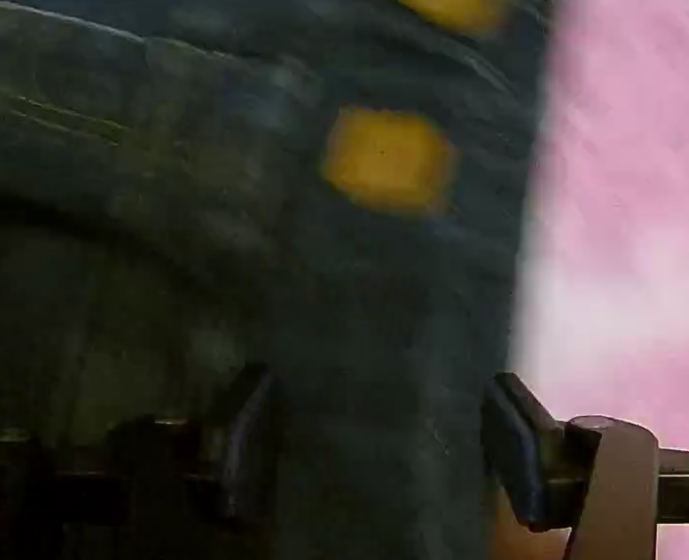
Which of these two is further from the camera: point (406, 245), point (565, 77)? Point (565, 77).
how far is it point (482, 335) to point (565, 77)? ~0.093 m.
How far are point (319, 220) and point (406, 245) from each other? ~0.023 m.
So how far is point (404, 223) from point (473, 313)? ~0.030 m.
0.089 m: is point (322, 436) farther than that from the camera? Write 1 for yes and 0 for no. 1
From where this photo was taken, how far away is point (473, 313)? ~0.183 m.
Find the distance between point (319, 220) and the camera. ~0.187 m.
